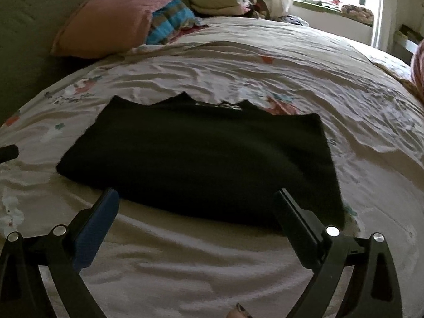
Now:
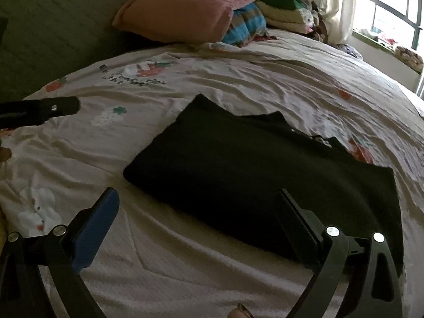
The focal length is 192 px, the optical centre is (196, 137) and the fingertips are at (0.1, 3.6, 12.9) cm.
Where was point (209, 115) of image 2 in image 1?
[119, 111]
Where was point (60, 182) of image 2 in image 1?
[19, 188]
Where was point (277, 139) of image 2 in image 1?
[180, 115]
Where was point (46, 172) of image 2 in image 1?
[11, 184]
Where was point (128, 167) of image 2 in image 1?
[58, 166]
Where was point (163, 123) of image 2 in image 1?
[90, 127]
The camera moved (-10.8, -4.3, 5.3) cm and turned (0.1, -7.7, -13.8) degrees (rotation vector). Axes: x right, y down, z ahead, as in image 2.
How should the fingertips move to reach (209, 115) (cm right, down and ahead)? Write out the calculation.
In image 1: (119, 111)
Lens distortion: too large to triangulate
Depth by eye ≈ 32.6 cm
Right of the camera ≈ 2.3 cm
Down from the camera ≈ -3.6 cm
From the fingertips = (right, down, depth) − fingertips = (2.3, -3.6, 32.6) − (0.1, 3.6, 12.9) = (2.2, -7.2, 19.7) cm
Would closing now pinch that exact spot? no
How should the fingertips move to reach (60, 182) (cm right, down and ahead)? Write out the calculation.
In image 1: (19, 188)
Lens distortion: too large to triangulate
Depth by eye ≈ 21.3 cm
Right of the camera ≈ -19.0 cm
Down from the camera ≈ 6.4 cm
From the fingertips = (right, down, depth) − fingertips = (-19.0, 6.4, 21.3) − (0.1, 3.6, 12.9) = (-19.1, 2.8, 8.4) cm
Would closing now pinch that exact spot? no
